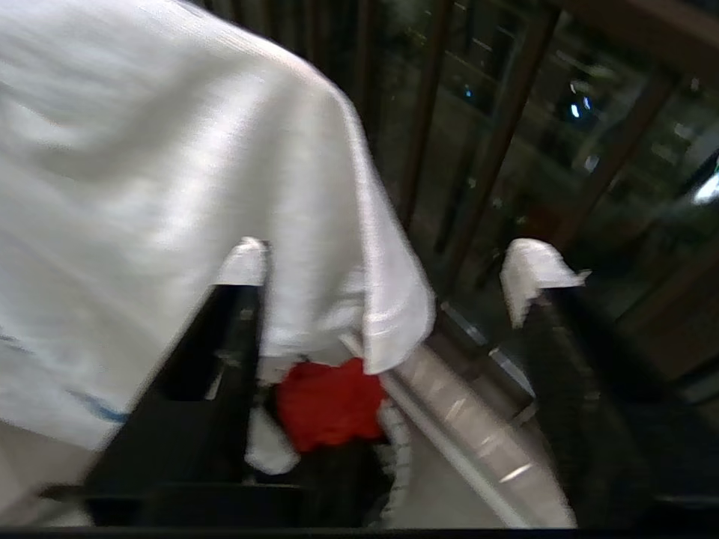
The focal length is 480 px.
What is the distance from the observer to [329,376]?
0.923 m

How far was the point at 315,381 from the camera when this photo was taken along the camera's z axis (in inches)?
36.63

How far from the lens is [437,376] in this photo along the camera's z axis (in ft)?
3.315

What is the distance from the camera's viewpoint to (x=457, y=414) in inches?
38.29

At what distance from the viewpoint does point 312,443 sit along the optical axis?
89.6 centimetres

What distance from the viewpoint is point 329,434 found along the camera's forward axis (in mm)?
898
